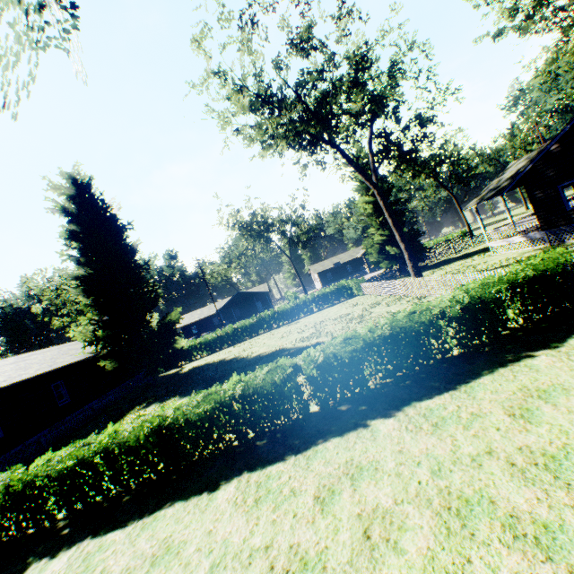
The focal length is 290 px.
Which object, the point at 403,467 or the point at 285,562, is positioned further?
the point at 403,467

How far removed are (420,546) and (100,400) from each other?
26.7m

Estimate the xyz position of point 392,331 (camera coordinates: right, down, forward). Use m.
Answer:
(3.03, 1.28, 8.25)

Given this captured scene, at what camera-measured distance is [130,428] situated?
830 cm

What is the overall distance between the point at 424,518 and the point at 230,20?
24.2 m

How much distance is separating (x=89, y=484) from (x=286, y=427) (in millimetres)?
5560

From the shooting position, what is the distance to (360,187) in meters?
34.2

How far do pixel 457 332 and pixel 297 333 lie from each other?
53.3 feet

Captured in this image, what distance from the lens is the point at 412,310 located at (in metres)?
9.09

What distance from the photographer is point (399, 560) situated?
373 cm

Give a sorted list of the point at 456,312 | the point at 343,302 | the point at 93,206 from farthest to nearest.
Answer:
the point at 343,302, the point at 93,206, the point at 456,312

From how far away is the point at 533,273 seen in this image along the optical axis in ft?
27.6

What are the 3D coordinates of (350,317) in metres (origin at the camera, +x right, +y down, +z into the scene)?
(4.80, 2.28, 21.78)

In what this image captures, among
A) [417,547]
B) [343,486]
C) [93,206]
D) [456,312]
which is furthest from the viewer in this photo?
[93,206]

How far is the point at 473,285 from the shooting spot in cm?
886

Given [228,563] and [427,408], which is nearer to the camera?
[228,563]

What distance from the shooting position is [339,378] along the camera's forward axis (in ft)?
26.2

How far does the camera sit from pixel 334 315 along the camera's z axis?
25453 millimetres

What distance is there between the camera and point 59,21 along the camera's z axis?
8.10 meters

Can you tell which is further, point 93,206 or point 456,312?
point 93,206

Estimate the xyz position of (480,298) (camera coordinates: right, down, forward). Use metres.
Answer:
(6.11, 0.35, 9.07)

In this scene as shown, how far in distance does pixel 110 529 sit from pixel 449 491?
300 inches

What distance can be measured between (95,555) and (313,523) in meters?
5.07
